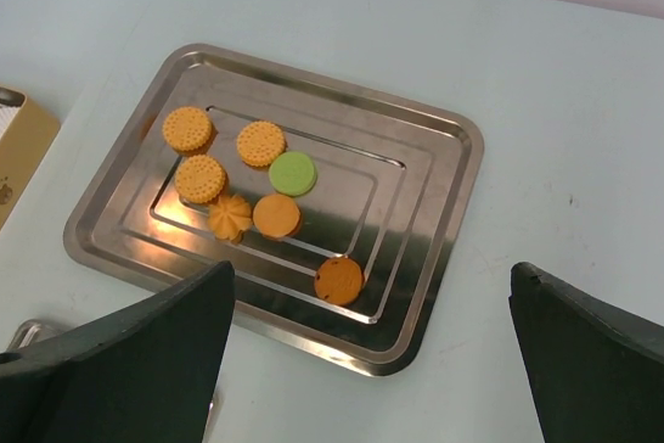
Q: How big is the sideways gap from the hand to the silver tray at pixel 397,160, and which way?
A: Probably 0.9 inches right.
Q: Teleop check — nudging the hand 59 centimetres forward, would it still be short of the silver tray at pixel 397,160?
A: no
